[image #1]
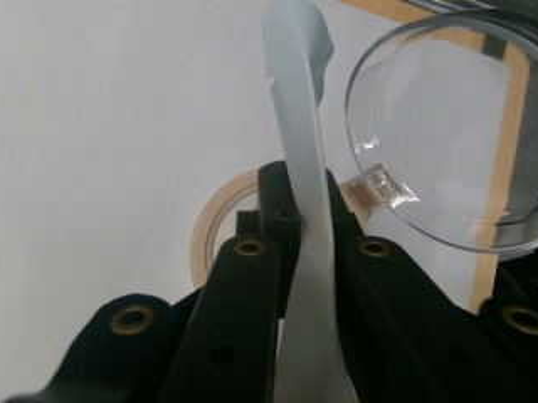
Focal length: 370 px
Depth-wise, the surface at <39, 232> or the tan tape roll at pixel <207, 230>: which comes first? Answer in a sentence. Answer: In the depth comparison of the surface at <39, 232> and the tan tape roll at pixel <207, 230>, the closer one is the tan tape roll at pixel <207, 230>.
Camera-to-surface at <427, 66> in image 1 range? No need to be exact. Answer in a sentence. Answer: Along the camera's viewing axis, the surface at <427, 66> in image 1 is 30 cm out.
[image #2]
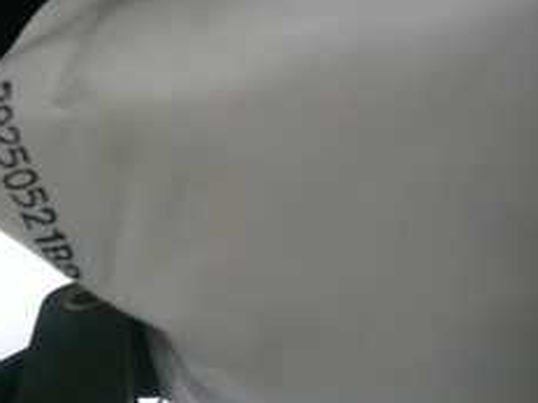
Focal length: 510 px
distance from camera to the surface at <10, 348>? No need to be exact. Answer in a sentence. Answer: The distance from the camera to the surface at <10, 348> is 28 cm.
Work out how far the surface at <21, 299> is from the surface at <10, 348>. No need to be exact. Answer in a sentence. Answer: A straight line from the surface at <21, 299> to the surface at <10, 348> would be 4 cm long.
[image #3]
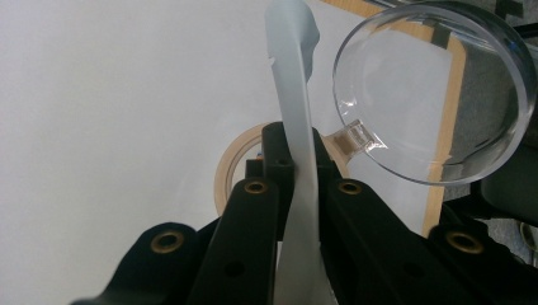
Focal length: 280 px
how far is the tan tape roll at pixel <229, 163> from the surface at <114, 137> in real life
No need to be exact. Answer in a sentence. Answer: In the real scene, the surface at <114, 137> and the tan tape roll at pixel <229, 163> are separated by 14 cm, point to point.
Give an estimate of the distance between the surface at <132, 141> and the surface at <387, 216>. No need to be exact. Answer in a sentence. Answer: The surface at <132, 141> and the surface at <387, 216> sit about 23 cm from each other.
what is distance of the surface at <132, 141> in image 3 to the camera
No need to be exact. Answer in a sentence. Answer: Along the camera's viewing axis, the surface at <132, 141> in image 3 is 24 cm out.
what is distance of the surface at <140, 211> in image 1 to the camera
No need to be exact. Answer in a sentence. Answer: The surface at <140, 211> in image 1 is at a depth of 25 cm.
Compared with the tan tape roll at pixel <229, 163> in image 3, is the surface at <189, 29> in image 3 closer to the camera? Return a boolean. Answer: False
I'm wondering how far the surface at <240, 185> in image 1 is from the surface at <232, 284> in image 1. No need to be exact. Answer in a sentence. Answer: Measured point to point, the surface at <232, 284> in image 1 and the surface at <240, 185> in image 1 are 10 cm apart.
